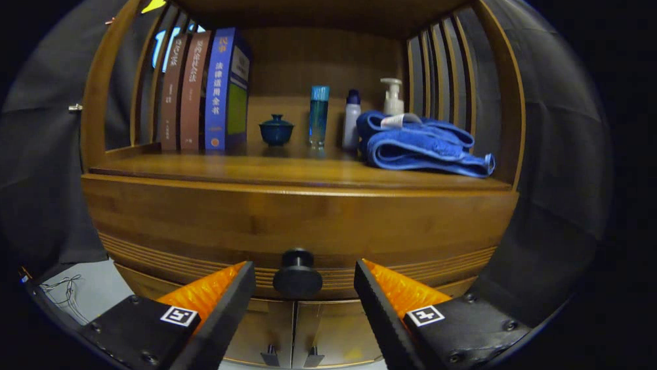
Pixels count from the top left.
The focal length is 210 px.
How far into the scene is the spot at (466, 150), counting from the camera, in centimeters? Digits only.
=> 25.5
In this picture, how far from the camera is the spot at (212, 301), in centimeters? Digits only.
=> 8.1
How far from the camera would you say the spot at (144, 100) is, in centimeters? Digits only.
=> 23.3
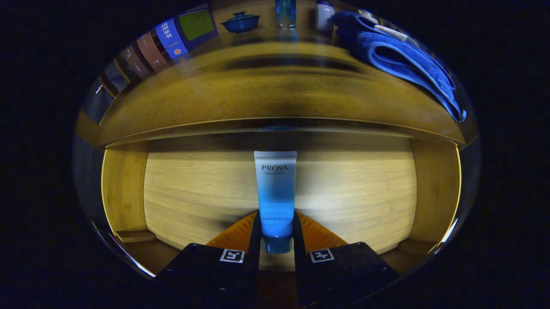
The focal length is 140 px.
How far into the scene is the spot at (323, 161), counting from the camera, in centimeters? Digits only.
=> 15.8
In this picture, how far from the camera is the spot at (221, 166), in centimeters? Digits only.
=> 16.7
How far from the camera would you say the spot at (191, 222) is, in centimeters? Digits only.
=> 14.8
